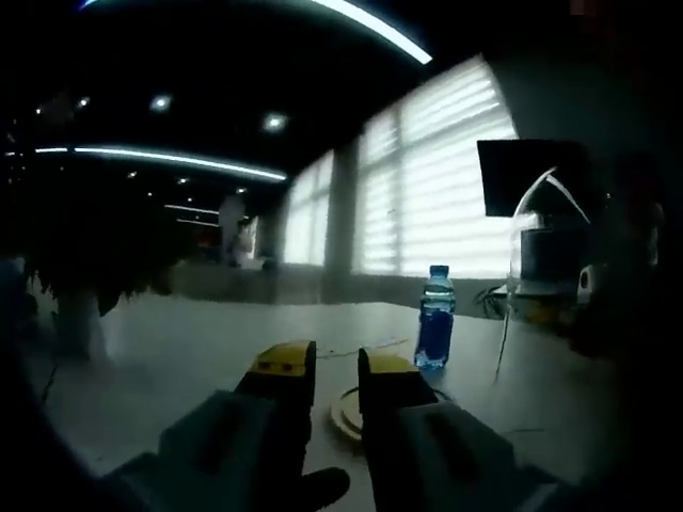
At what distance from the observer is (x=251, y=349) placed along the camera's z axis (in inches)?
16.79

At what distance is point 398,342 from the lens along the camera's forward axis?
1.837ft

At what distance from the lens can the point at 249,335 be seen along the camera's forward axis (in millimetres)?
520

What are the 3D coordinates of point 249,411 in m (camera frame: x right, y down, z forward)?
(-0.030, 0.051, 0.051)

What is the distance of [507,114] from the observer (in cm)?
109.2

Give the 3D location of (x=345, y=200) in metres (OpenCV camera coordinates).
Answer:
(-0.025, -0.581, 2.753)

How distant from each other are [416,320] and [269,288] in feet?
2.273

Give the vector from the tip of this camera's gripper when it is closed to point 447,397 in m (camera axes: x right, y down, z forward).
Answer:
(0.143, 0.160, 0.117)

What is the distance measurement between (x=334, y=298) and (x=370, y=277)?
651mm

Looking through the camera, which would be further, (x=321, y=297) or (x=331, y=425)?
(x=321, y=297)

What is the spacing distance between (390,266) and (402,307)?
840mm

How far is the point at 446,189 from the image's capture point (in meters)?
1.579

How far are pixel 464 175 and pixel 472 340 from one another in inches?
51.58

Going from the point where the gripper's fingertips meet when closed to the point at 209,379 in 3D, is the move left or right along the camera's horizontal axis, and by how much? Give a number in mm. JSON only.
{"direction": "left", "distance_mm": 212}

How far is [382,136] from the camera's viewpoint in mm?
2286

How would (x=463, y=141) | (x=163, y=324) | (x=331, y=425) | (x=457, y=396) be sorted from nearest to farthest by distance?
(x=331, y=425)
(x=457, y=396)
(x=163, y=324)
(x=463, y=141)

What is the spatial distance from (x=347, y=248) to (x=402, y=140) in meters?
1.319

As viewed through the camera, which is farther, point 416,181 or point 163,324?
point 416,181

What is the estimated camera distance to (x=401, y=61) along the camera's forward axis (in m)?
1.836

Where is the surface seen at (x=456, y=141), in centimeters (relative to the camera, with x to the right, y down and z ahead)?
(86.6, -84.0, 150.4)

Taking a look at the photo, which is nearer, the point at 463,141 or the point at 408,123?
the point at 463,141

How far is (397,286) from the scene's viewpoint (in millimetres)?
1887

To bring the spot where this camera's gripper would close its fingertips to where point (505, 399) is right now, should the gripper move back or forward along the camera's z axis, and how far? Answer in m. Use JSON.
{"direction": "forward", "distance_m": 0.090}

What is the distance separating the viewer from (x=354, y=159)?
8.820 feet

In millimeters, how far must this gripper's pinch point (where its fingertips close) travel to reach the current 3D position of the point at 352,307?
1042

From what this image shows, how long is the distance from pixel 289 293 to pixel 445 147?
159.2 cm

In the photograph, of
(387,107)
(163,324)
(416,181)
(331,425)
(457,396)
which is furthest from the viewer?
(387,107)
